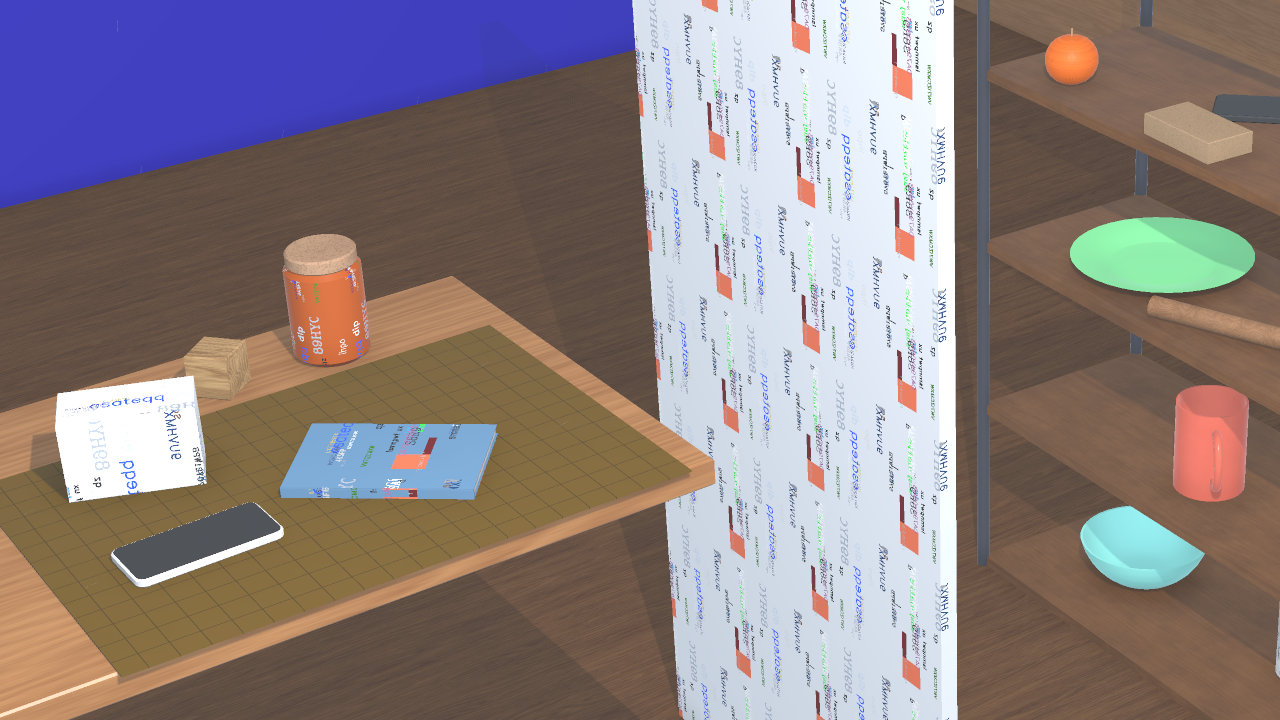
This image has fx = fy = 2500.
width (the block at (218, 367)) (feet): 0.2
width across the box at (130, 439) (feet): 0.4
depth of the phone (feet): 7.2
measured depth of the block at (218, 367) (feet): 8.0
